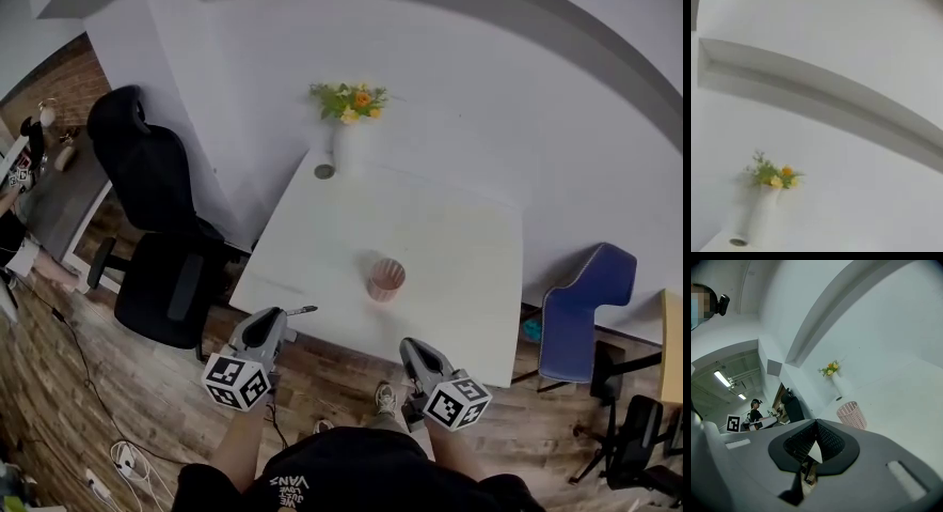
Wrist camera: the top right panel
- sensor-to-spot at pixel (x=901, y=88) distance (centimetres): 76.7
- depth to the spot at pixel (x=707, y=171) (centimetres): 58.8
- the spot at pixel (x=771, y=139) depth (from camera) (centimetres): 69.7
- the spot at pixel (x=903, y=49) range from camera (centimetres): 87.7
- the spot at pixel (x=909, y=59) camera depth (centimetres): 86.1
